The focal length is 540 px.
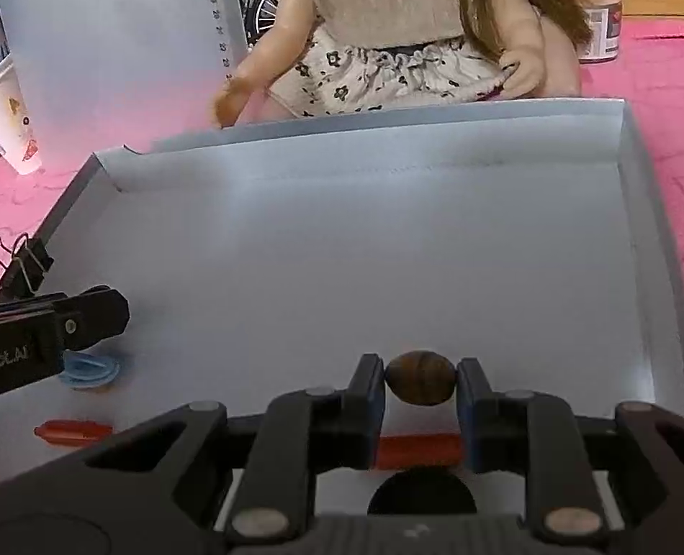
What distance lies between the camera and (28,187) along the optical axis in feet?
1.280

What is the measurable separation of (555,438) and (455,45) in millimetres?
242

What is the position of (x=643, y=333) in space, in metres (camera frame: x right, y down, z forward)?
(0.105, 0.021, 0.167)

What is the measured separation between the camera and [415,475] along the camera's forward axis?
0.524ft

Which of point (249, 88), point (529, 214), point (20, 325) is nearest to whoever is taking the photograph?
point (20, 325)

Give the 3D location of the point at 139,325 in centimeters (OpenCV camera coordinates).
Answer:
(-9.6, 2.3, 24.1)

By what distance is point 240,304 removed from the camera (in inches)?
9.06

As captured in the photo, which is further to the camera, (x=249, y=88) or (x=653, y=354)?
(x=249, y=88)

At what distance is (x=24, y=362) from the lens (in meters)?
0.137

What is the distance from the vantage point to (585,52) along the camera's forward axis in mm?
264

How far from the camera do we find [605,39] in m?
0.260

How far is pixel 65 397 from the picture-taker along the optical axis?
0.227 meters

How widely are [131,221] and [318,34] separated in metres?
0.155

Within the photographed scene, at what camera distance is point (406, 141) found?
9.48 inches

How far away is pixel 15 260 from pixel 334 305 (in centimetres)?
18.1

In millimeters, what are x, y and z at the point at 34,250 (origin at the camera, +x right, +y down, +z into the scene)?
(-169, -12, 259)

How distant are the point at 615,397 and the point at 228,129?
220mm

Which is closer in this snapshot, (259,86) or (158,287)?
(158,287)

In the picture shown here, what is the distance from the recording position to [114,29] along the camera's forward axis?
1.032 ft

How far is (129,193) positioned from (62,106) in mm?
125

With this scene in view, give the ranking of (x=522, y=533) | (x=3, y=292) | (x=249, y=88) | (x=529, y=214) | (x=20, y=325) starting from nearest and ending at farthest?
1. (x=522, y=533)
2. (x=20, y=325)
3. (x=529, y=214)
4. (x=3, y=292)
5. (x=249, y=88)

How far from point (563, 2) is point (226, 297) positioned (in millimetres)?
218
